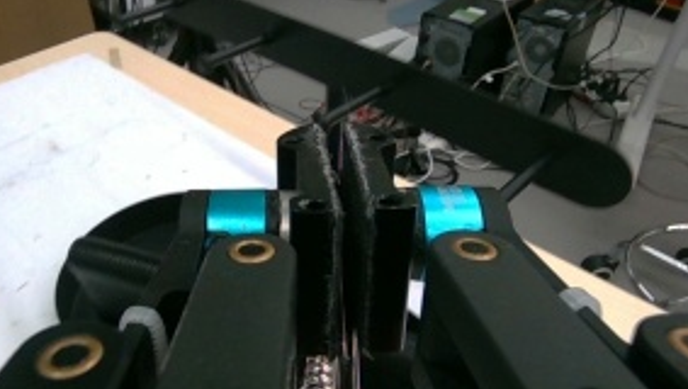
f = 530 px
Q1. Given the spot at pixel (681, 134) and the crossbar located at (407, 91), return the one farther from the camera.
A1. The spot at pixel (681, 134).

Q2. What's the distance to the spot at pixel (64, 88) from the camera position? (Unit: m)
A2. 0.564 metres.

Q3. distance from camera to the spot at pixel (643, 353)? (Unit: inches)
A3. 2.5 inches.

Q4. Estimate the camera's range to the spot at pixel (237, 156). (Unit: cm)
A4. 47.8 centimetres.

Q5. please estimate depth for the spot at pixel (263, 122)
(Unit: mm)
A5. 540 millimetres.

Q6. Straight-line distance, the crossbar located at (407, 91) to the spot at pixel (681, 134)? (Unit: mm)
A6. 1885 millimetres.

